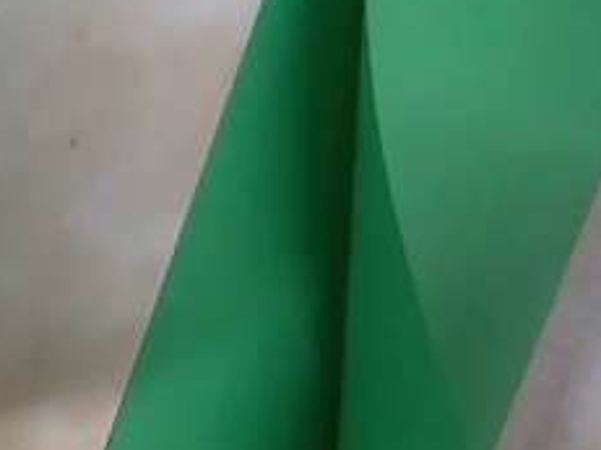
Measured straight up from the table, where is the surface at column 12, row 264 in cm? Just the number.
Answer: 0.0
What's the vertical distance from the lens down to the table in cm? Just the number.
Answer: 7.4
